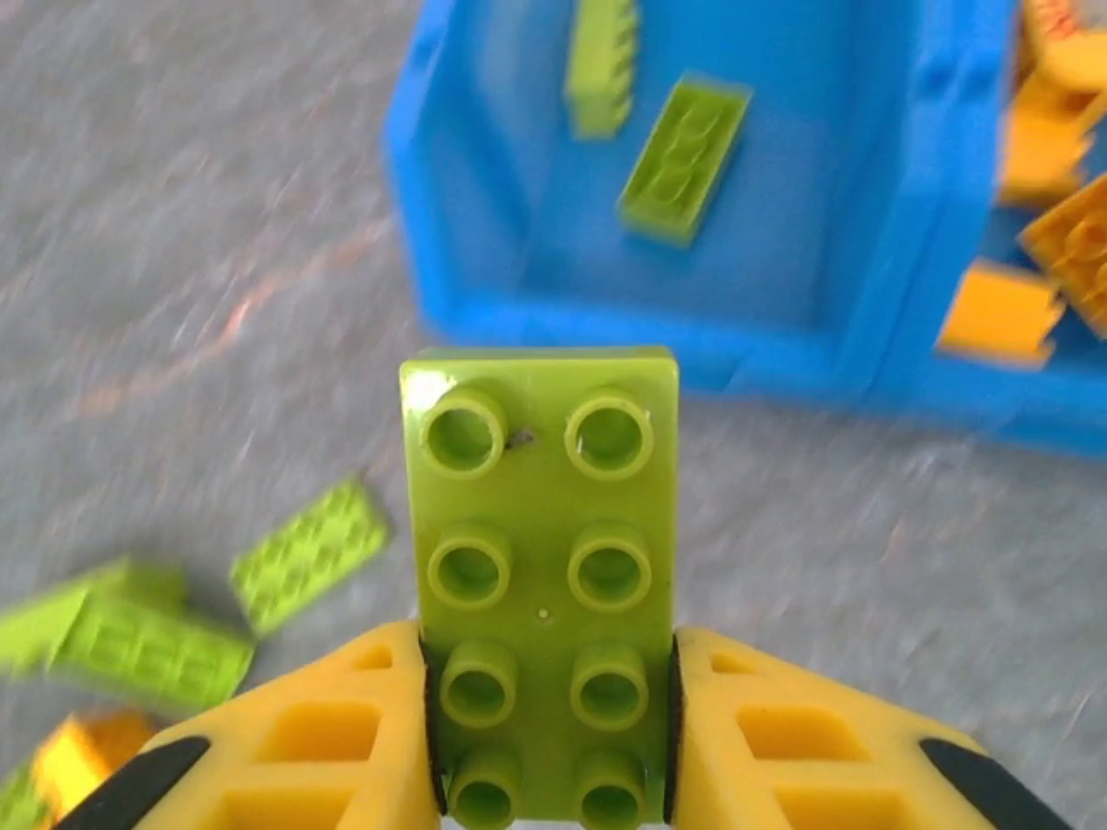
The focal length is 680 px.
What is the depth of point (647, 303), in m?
0.28
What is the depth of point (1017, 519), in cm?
24.1
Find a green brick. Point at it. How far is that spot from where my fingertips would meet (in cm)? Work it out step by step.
Where the fingertips would meet: pixel (563, 663), depth ~ 9.3 cm
Green brick: pixel (543, 450), depth ~ 7.9 cm
Forward = object depth - fingertip depth = 7.9 - 9.3 = -1.4 cm
Right of the fingertips ~ -0.2 cm
Down from the fingertips ~ -3.0 cm
Total distance = sqrt(forward**2 + right**2 + down**2) = sqrt((-1.4)**2 + (-0.2)**2 + (-3.0)**2) = 3.3 cm
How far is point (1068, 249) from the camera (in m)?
0.24
